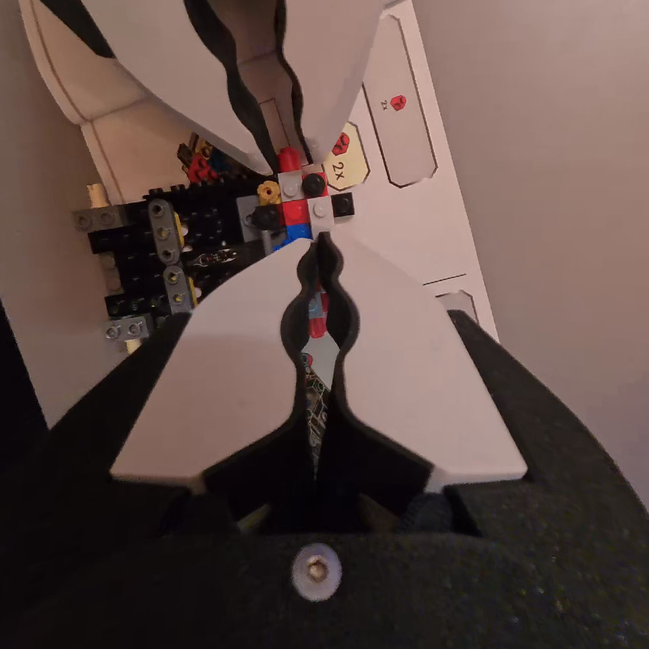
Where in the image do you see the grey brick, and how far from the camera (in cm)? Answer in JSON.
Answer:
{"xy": [321, 212], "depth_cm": 13.8}

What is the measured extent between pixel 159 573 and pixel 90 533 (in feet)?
0.05

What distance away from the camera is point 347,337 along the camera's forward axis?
0.10m

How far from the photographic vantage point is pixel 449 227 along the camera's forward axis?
15.0cm

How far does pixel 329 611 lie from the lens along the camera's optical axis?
51mm

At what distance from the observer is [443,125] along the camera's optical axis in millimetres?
140

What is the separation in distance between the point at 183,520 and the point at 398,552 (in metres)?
0.03

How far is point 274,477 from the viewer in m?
0.07

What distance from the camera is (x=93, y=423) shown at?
7.4 centimetres

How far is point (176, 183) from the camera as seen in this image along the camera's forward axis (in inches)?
6.21

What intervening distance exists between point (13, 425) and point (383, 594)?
0.26 metres

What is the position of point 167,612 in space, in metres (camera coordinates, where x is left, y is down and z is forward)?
(0.017, 0.030, 0.051)

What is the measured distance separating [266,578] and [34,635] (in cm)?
2.4

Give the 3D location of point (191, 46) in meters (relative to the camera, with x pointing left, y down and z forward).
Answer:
(0.031, -0.065, 0.093)

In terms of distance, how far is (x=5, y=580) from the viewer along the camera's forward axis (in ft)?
0.19
